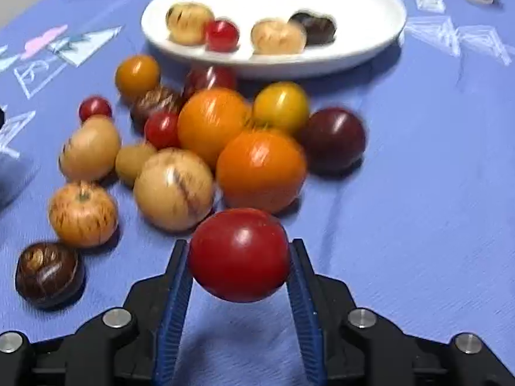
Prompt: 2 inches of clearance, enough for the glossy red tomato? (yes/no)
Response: Yes

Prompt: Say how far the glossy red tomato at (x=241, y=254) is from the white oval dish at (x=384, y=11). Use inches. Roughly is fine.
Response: 13 inches

